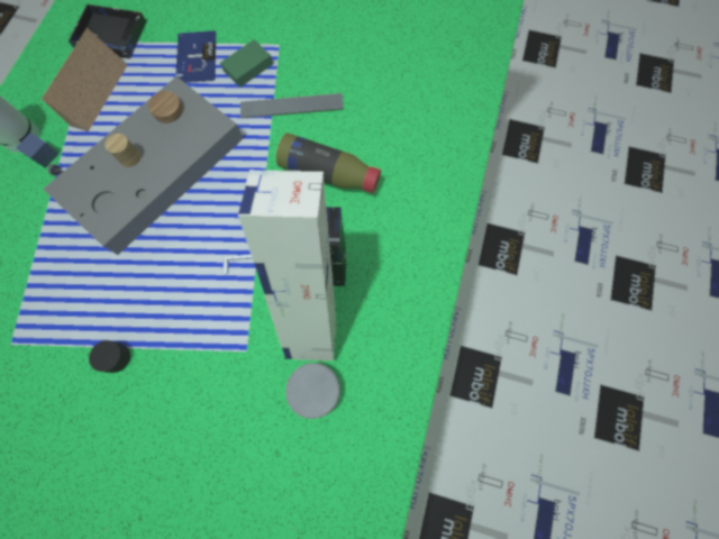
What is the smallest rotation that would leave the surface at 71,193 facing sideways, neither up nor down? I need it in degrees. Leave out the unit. 90
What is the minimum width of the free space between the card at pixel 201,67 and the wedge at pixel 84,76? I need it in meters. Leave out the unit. 0.066
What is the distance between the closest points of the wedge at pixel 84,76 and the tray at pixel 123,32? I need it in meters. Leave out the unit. 0.007
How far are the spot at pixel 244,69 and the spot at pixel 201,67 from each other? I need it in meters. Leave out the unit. 0.069
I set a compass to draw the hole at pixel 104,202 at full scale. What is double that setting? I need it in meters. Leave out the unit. 0.029
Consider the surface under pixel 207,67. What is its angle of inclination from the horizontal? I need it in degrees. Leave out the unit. 0
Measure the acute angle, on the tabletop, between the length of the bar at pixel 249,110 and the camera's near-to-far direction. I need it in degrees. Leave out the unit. 86
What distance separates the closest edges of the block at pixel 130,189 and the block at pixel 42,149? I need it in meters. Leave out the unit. 0.052
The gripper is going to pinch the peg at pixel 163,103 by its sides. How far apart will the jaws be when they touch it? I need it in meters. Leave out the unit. 0.037
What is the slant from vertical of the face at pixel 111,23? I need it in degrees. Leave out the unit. 89
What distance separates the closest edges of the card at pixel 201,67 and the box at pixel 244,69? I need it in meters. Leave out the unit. 0.011
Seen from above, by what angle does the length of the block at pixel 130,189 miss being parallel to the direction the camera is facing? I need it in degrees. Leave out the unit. 43
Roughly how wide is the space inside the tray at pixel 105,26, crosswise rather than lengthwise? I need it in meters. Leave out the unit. 0.063
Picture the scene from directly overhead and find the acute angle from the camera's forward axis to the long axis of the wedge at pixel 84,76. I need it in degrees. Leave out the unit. 20
